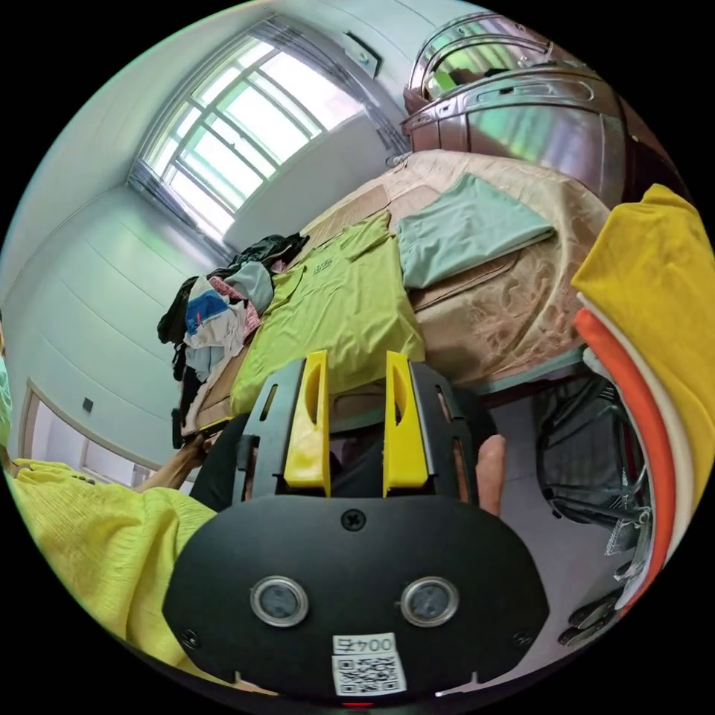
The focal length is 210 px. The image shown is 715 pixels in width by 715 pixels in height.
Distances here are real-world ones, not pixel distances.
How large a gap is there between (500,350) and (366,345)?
259mm

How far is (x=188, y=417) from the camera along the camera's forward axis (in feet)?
3.360

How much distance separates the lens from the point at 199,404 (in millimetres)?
953

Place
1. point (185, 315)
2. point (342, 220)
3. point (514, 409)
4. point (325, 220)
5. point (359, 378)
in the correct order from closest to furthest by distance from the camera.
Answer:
point (359, 378) → point (514, 409) → point (185, 315) → point (342, 220) → point (325, 220)

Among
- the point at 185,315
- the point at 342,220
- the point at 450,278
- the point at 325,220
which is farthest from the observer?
the point at 325,220

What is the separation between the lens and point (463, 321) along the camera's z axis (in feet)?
1.085

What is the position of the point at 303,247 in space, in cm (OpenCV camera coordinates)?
(-36.4, -79.7, 129.8)

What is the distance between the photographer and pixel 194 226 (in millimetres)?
2148

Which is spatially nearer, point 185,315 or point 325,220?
point 185,315

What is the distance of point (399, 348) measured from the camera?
1.252 ft

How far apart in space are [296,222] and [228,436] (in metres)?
2.725

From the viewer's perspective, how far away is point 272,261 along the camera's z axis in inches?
48.61

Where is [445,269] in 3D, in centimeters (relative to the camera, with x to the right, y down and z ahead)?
(17.5, -18.1, 36.4)

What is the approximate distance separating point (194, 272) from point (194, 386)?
231.9 cm

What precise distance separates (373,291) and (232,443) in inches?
22.78

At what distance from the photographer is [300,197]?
2035mm

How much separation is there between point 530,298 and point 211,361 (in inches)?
53.80

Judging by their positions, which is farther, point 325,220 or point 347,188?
point 347,188

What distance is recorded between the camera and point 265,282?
1.043 metres

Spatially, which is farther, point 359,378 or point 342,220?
point 342,220

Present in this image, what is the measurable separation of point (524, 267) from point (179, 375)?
178.3cm

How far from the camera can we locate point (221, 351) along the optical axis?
40.66 inches

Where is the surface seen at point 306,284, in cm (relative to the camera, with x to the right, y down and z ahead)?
(-21.1, -33.4, 84.0)
